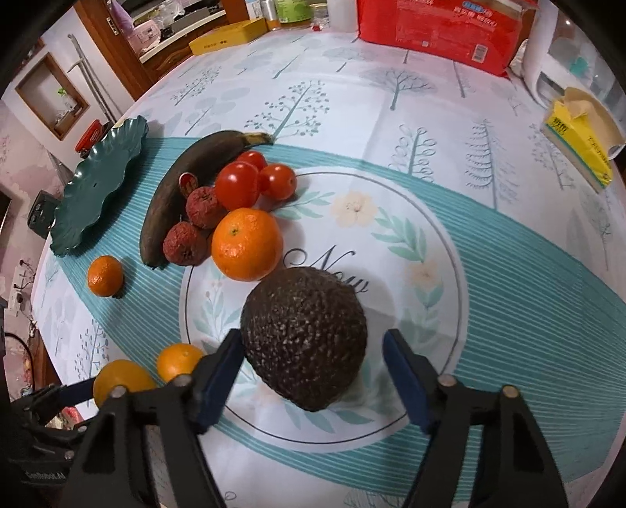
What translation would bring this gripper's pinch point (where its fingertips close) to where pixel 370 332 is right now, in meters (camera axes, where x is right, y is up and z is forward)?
(0.033, -0.002, 0.008)

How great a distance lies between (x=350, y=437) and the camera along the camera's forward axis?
0.388 ft

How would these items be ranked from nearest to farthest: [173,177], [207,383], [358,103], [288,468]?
[207,383], [288,468], [173,177], [358,103]

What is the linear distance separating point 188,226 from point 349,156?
5.38 inches

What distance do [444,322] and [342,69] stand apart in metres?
0.32

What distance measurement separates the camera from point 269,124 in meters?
0.21

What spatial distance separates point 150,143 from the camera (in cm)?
23.8

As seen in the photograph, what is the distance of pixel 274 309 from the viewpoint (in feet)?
0.31

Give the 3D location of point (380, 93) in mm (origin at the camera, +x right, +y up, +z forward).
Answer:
(74, 196, 208)

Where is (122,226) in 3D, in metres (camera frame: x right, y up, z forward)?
(-0.207, 0.046, 0.195)

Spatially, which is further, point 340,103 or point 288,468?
point 340,103

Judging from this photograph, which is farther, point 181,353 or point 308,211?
point 308,211

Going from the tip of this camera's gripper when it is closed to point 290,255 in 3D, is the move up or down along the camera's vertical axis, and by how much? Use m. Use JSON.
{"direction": "up", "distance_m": 0.046}

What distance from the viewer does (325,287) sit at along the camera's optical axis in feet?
0.32

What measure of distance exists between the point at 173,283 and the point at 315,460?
16.3 cm

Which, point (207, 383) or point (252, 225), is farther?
point (252, 225)

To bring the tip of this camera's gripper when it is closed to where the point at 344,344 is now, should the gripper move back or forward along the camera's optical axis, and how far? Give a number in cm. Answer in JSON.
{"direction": "back", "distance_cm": 4.0}

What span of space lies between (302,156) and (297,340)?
157 mm

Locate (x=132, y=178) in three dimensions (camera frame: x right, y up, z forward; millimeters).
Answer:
(-227, 113, 218)

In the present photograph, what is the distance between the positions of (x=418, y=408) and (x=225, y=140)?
8.83 inches

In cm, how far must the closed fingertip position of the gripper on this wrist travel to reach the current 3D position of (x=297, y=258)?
5.3

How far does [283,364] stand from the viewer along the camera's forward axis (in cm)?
9.0

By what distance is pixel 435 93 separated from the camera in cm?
20.4

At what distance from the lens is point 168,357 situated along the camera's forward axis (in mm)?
120

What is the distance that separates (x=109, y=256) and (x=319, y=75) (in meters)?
0.31

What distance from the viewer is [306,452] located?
11.8 cm

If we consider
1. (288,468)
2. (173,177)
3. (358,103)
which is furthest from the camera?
(358,103)
